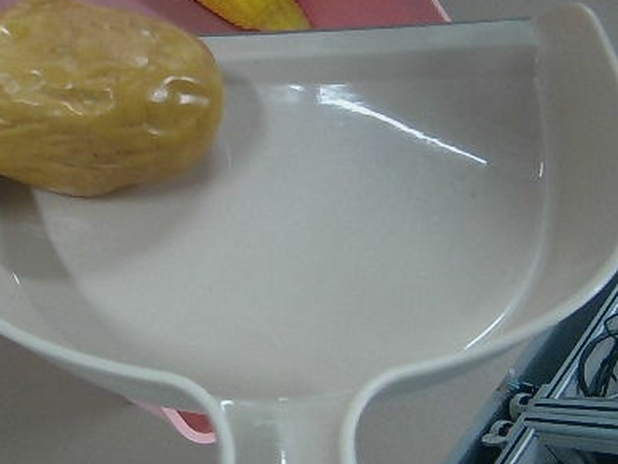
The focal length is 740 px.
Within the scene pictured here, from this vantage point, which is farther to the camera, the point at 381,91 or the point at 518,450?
the point at 518,450

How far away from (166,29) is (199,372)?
109 millimetres

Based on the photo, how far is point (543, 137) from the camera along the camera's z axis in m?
0.26

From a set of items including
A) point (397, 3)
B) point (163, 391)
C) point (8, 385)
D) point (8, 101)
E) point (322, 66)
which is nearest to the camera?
point (163, 391)

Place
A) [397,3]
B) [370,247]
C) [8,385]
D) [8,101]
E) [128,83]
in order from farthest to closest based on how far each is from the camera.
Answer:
1. [397,3]
2. [8,385]
3. [370,247]
4. [128,83]
5. [8,101]

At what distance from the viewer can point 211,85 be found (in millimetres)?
238

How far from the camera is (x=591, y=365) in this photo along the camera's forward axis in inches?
64.79

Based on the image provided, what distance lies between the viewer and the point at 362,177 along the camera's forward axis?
255mm

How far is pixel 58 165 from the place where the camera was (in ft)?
0.71

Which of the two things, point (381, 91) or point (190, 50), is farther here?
point (381, 91)

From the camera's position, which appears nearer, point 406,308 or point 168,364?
point 168,364

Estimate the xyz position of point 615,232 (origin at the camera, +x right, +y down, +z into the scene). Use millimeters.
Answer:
(85, 0, 216)

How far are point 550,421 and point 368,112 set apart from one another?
4.593ft

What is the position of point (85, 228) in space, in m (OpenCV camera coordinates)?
(-0.071, -0.001, 0.231)

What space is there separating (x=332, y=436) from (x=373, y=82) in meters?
0.15

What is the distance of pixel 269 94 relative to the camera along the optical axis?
0.874ft

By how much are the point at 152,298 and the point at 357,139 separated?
92mm

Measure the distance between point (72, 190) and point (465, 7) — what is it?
396 millimetres

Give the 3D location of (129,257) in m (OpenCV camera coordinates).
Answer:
(-0.057, 0.008, 0.230)

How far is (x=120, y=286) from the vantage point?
225 millimetres

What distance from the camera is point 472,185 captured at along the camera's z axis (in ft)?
0.84

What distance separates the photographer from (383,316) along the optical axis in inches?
9.14

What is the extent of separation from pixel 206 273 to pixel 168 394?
77 mm
